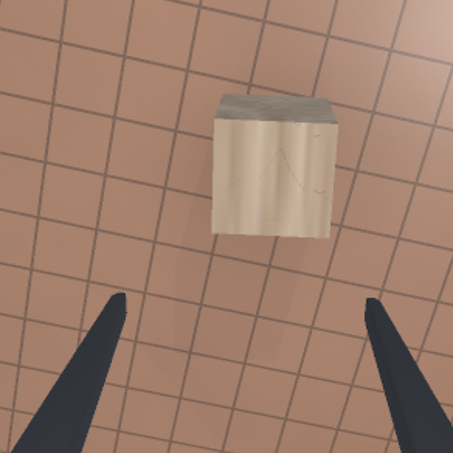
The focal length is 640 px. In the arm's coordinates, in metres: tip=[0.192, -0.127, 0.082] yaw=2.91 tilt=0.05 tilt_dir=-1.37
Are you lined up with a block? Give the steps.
Block: at (273, 165)
Going straight down, the gripper lands at: (253, 192)
Offset right in the image ≈ 0.005 m
Offset up in the image ≈ 0.007 m
Image right, in the arm's axes = (cos(yaw), sin(yaw)) = (cos(2.91), sin(2.91)) = (-0.973, 0.230)
Image up, in the arm's axes = (-sin(yaw), cos(yaw)) = (-0.230, -0.973)
Move = offset right · image right + offset up · image up = 0.005 · (-0.973, 0.230) + 0.007 · (-0.230, -0.973) = (-0.006, -0.006) m
New position = tip + move = (0.192, -0.127) + (-0.006, -0.006) = (0.186, -0.133) m
Distance to move = √((-0.006)² + (-0.006)²) = 0.008 m
Lined up (within 0.02 m)? 0.008 < 0.02, so yes
